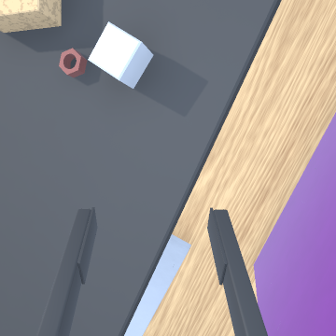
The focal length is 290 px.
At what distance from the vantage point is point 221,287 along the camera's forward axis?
0.888 metres

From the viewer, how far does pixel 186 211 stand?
904 mm

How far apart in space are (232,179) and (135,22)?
0.689 m

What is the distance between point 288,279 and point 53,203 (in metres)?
0.456

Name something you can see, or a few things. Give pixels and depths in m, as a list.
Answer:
- cube (120,55): 0.201 m
- nut (68,60): 0.240 m

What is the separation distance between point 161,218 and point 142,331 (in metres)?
0.321

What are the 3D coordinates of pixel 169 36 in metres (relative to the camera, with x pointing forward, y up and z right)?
(0.222, 0.102, 0.001)

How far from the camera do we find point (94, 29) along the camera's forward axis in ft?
0.779

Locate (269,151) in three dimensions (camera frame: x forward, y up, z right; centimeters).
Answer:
(83.6, 4.6, 28.8)

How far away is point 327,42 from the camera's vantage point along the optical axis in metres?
0.788

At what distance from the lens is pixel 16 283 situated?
0.271m

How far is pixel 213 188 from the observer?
0.880 metres

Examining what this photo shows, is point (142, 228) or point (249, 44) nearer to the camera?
point (249, 44)

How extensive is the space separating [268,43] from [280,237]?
0.532 metres

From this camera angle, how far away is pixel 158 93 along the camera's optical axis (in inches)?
8.93

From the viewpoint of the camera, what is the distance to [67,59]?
0.783ft
